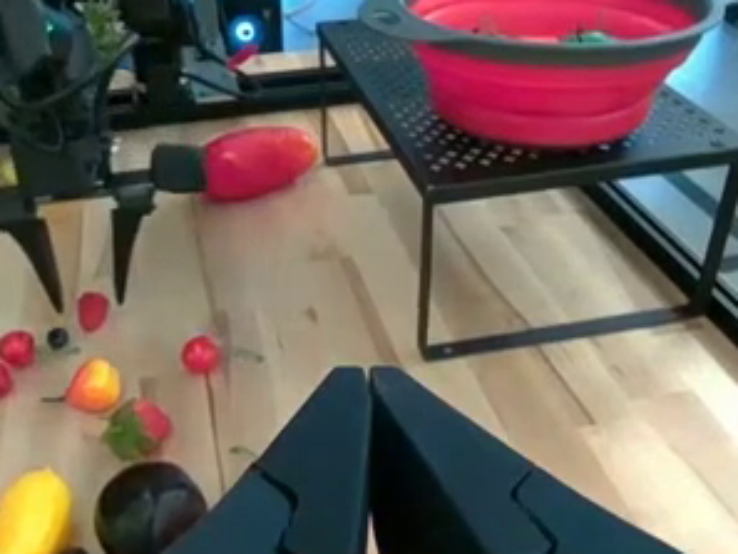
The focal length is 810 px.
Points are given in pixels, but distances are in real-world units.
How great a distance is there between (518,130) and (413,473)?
435mm

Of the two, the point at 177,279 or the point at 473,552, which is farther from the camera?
the point at 177,279

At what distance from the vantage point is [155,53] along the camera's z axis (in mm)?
829

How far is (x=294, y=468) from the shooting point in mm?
75

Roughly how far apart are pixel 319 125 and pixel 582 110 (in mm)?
438

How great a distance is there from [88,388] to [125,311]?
4.22 inches

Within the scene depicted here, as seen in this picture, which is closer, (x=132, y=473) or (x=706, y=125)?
(x=132, y=473)

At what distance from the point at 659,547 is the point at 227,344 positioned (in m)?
0.52

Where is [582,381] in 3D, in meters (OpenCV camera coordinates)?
(0.138, 0.068, 0.540)

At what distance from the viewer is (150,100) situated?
2.798ft

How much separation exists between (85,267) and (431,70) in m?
0.33

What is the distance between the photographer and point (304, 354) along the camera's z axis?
21.92 inches

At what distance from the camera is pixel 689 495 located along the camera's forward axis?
0.46m

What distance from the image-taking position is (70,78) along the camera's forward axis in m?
0.49

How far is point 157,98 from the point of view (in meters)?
0.85

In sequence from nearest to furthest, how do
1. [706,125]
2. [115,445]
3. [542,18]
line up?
[115,445]
[706,125]
[542,18]

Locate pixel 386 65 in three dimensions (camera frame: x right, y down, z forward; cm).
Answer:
(1.2, -16.4, 63.0)

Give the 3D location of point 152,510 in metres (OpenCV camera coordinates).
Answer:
(-0.108, 0.116, 0.394)

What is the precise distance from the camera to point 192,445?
1.587ft

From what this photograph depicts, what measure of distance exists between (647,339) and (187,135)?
0.51 m

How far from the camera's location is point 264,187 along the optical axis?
0.73 metres

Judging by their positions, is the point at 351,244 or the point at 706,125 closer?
the point at 706,125

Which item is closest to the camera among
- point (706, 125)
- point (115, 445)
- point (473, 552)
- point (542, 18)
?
point (473, 552)
